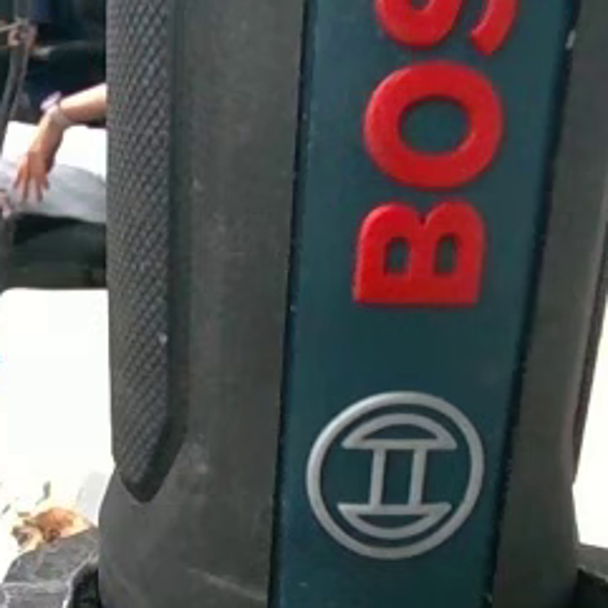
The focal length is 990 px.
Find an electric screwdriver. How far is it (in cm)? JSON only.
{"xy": [354, 326], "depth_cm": 6.2}
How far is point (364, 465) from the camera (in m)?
0.064
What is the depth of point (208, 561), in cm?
6.8
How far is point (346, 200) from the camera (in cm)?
6.0
